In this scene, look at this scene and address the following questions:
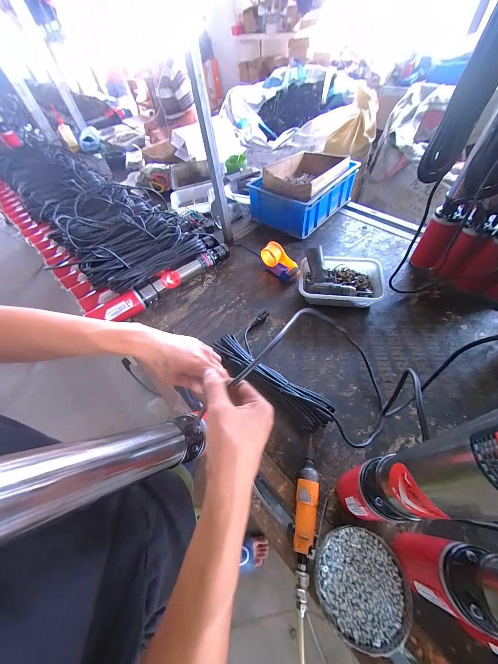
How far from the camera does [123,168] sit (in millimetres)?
1585

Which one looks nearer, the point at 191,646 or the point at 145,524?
the point at 191,646

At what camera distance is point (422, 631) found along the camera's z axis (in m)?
0.373

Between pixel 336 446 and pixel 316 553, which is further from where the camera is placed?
pixel 336 446

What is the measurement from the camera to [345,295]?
699mm

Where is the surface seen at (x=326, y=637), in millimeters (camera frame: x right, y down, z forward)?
(280, 1099, 861)

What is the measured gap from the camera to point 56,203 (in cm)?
109.2

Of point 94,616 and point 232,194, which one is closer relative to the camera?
point 94,616

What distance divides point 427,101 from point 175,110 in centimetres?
185.4

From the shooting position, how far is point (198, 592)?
0.646 feet

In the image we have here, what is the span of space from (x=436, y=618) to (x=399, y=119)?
263.5cm

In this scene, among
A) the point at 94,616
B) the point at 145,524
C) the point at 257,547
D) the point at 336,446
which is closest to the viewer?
the point at 94,616

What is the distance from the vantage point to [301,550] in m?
0.411

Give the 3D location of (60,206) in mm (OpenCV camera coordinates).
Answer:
(-859, -571, 1088)

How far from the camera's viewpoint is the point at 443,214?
69.8 centimetres

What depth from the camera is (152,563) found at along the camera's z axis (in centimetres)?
31.1

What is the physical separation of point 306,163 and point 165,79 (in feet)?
3.850

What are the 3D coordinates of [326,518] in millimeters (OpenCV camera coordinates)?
(150, 361, 462)

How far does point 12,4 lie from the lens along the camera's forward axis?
4.869 ft

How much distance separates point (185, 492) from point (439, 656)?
45.4 centimetres

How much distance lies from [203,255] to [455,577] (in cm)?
91.4

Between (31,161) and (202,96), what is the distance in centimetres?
144.6

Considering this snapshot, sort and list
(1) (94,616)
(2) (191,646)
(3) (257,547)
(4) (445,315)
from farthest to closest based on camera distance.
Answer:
(3) (257,547), (4) (445,315), (1) (94,616), (2) (191,646)
